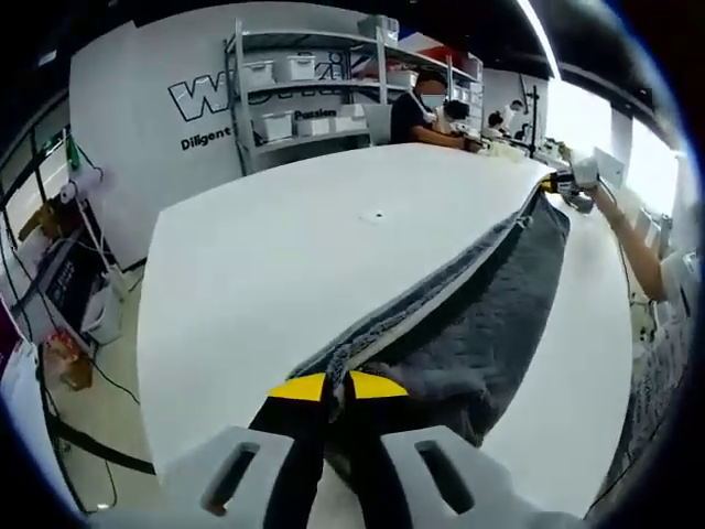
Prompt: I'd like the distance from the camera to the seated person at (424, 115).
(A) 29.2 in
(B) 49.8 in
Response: (B) 49.8 in

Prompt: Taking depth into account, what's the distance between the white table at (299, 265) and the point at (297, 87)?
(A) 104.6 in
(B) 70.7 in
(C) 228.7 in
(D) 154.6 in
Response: (A) 104.6 in

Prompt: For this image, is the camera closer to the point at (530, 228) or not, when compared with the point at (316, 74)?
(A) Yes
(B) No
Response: (A) Yes

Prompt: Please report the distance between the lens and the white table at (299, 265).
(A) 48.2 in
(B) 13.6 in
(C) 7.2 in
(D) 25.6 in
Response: (B) 13.6 in

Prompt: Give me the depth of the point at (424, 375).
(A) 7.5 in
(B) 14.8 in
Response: (A) 7.5 in

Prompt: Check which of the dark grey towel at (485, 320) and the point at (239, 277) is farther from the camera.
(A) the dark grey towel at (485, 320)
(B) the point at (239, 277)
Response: (B) the point at (239, 277)

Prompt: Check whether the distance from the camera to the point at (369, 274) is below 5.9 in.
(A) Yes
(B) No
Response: (B) No

